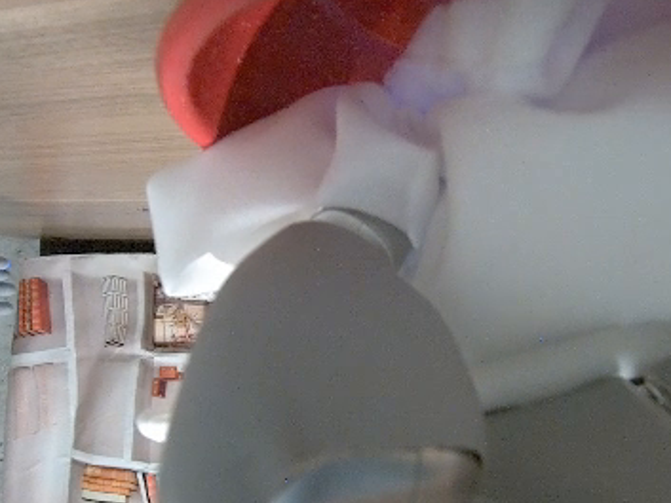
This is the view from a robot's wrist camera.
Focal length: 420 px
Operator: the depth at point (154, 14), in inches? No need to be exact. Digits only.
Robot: 7
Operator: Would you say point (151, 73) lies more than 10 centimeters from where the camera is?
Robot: Yes
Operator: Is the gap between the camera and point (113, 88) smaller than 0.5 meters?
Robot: Yes
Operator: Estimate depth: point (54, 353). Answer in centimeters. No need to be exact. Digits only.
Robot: 92
